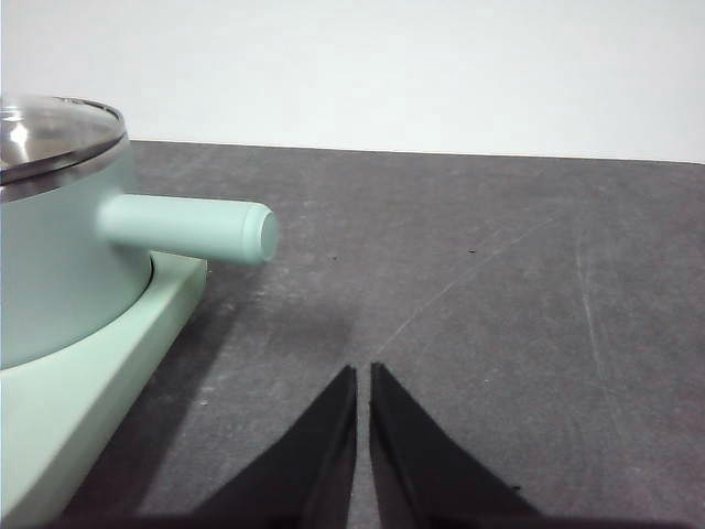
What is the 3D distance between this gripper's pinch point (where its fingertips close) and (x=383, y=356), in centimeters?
21.3

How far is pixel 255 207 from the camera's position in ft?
0.79

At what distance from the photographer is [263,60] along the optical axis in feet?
2.21

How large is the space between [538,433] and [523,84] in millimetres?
518

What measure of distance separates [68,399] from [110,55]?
62.0 cm

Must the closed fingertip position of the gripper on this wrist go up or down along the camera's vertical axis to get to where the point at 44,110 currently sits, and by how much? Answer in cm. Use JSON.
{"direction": "up", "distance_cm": 12.0}

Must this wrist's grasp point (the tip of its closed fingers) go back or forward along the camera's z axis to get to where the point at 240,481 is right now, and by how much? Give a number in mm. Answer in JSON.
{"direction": "back", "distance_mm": 49}

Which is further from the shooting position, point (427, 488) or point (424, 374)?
point (424, 374)

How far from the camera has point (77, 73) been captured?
27.64 inches

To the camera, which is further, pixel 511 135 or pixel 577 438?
pixel 511 135

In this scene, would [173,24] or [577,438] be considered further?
[173,24]

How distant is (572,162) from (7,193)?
0.66 meters

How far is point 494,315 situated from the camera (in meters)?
0.38

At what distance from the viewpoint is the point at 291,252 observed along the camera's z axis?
453 millimetres

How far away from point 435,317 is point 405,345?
0.04 metres

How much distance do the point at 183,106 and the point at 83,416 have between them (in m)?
0.59

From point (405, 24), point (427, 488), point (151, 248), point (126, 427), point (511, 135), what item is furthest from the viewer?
point (511, 135)

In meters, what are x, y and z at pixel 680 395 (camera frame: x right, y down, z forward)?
(0.197, 0.082, 0.307)

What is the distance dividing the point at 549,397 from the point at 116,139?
0.28 meters

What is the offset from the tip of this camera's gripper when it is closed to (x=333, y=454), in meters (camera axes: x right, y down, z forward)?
(-0.006, 0.002, -0.040)

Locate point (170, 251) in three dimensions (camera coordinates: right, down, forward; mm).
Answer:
(-95, -6, 247)

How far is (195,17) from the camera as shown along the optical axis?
25.71 inches

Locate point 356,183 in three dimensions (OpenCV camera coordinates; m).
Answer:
(-0.006, -0.097, 0.607)

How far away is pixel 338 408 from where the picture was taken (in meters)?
0.10

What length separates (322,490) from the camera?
75mm

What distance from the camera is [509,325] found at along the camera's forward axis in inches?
14.40

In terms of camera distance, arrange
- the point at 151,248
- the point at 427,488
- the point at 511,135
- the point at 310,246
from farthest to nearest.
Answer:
the point at 511,135, the point at 310,246, the point at 151,248, the point at 427,488
